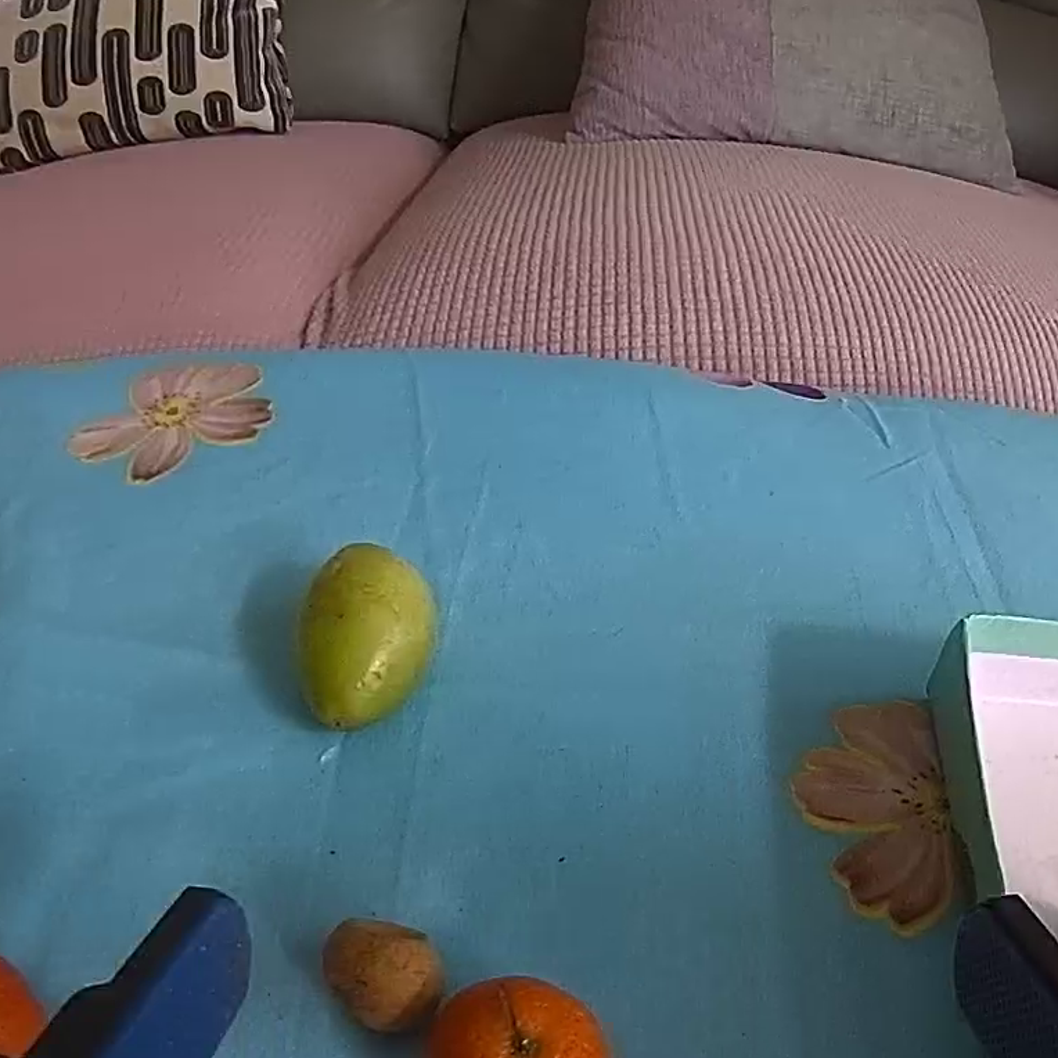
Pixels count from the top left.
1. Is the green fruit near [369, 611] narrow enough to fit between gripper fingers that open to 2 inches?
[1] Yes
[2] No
1
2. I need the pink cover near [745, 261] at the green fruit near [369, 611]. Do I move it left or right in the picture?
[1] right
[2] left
2
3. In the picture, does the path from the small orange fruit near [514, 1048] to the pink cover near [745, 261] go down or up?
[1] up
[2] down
1
